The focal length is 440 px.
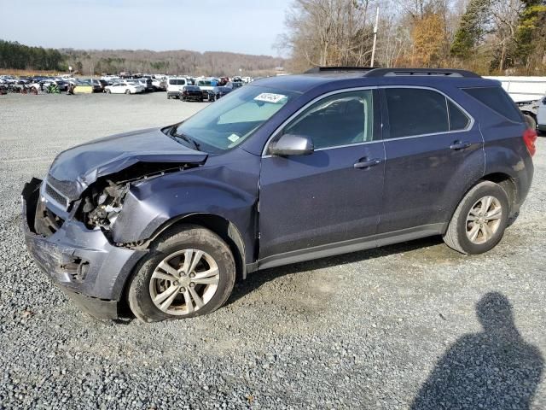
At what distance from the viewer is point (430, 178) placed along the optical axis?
4.17m

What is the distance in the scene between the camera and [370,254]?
4.77 meters

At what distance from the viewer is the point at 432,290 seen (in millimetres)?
4027

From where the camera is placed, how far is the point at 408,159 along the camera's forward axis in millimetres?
4004

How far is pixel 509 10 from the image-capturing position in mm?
43781

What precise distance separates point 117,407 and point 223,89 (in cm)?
3820

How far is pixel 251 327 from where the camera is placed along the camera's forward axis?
11.1 feet

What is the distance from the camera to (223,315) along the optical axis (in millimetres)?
3541

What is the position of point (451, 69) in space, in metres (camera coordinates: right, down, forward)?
(1.92, -1.45, 4.77)

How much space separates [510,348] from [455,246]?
1597mm

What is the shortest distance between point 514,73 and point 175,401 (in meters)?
41.6

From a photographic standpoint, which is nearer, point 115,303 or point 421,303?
point 115,303

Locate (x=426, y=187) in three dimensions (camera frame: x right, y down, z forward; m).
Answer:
(1.44, -0.16, 4.18)

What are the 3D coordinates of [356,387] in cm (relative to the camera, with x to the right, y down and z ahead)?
(52, 114, 278)

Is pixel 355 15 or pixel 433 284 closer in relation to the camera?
pixel 433 284

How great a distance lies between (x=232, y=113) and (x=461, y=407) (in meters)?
3.03

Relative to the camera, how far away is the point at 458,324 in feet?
11.5

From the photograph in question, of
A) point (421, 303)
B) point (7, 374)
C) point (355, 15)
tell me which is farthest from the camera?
point (355, 15)

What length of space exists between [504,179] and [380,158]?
1.84 m

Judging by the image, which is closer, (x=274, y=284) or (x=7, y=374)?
(x=7, y=374)

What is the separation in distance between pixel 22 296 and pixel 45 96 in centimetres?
4160

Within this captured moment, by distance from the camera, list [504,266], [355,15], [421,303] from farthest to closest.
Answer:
1. [355,15]
2. [504,266]
3. [421,303]

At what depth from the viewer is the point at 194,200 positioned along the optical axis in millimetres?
3188
